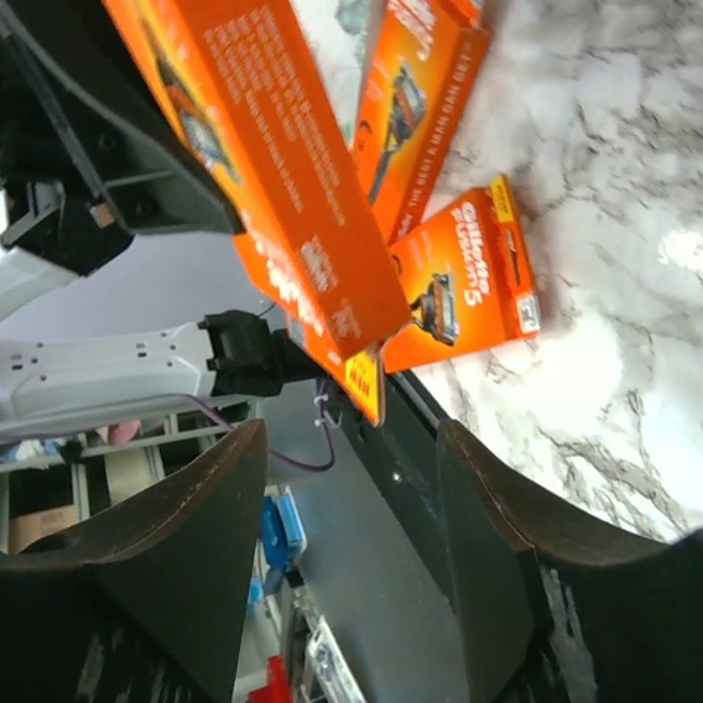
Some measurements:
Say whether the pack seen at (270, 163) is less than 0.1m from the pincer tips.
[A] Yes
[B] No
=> [A] Yes
